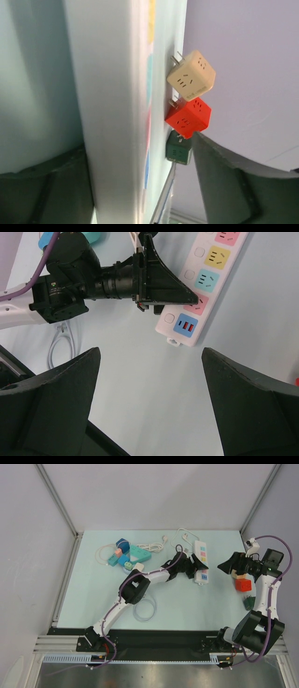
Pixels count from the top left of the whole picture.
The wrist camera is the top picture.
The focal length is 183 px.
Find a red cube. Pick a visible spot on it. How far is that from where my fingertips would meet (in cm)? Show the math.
Where the fingertips would meet: pixel (148, 135), depth ≈ 14.9 cm
Red cube: pixel (189, 119), depth ≈ 33.7 cm
Ahead = object depth - fingertip depth = 33.7 - 14.9 = 18.8 cm
Right of the fingertips ≈ 7.2 cm
Down from the fingertips ≈ -0.7 cm
Total distance = √(ahead² + right² + down²) = √(18.8² + 7.2² + (-0.7)²) = 20.1 cm
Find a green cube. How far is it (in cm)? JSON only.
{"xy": [178, 149], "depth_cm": 41.1}
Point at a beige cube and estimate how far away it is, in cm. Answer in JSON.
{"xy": [191, 76], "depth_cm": 29.1}
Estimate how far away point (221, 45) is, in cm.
40.4
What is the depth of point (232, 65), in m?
0.415
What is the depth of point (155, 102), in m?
0.256
